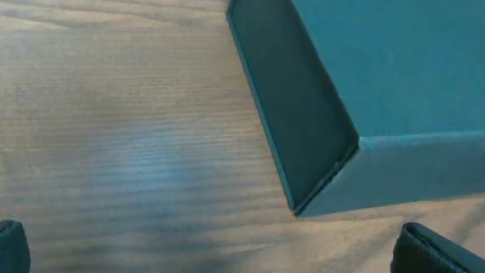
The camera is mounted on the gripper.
1. tcp to the container near (413,65) along the approach axis, how far
Round it.
approximately 13cm
2. For alignment with the container near (413,65), would you move the gripper left or right?
right
